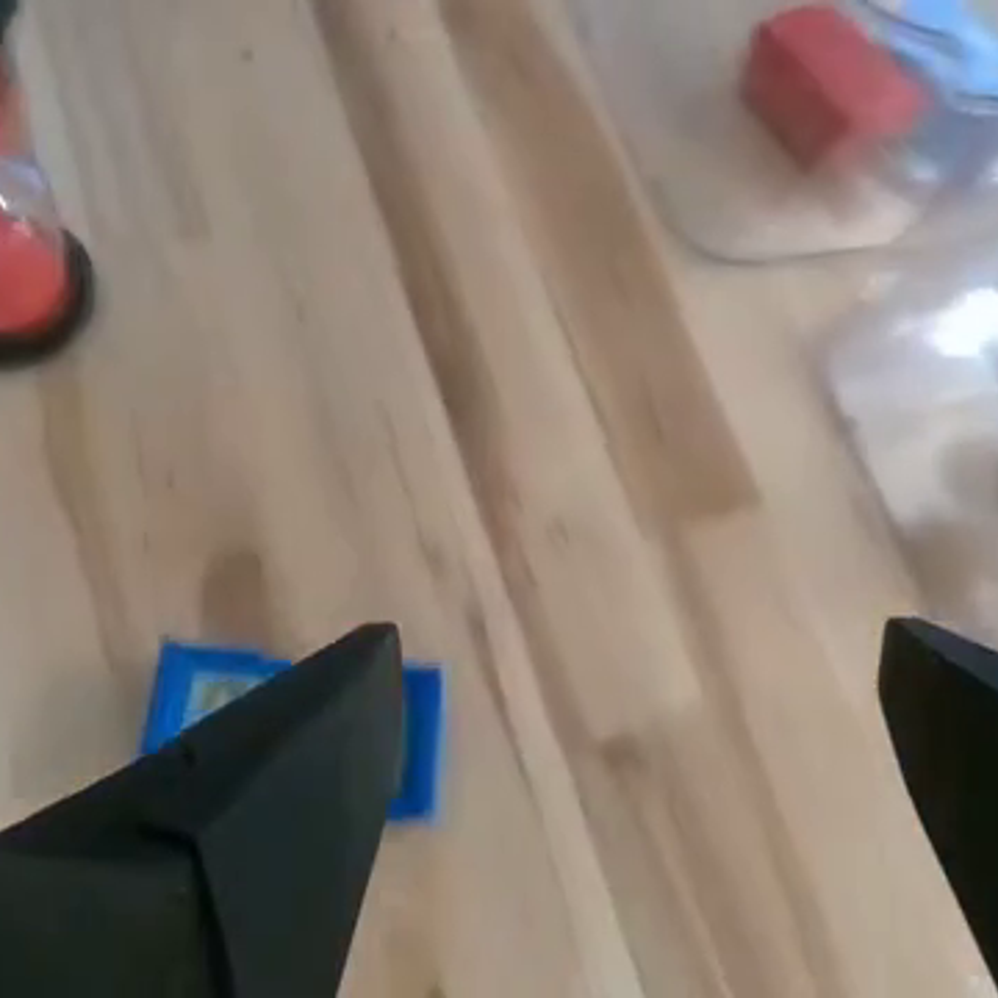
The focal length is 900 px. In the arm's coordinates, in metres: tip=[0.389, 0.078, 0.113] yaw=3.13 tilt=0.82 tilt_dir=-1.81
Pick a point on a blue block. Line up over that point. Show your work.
Blue block: pixel (422, 744)
Where the gripper would land: (494, 780)
Offset right in the picture: about -0.019 m
Offset up in the picture: about 0.005 m
Picture right, in the arm's axes = (cos(yaw), sin(yaw)) = (cos(3.13), sin(3.13)) = (-1.000, 0.012)
Picture up, in the arm's axes = (-sin(yaw), cos(yaw)) = (-0.012, -1.000)
Move = offset right * picture right + offset up * picture up = -0.019 * (-1.000, 0.012) + 0.005 * (-0.012, -1.000) = (0.019, -0.005) m
Goal = tip + move = (0.389, 0.078) + (0.019, -0.005) = (0.408, 0.073) m
Distance to move = sqrt(0.019^2 + (-0.005)^2) = 0.01965 m
Lined up before moving (within 0.02 m)? 0.01965 < 0.02, so yes
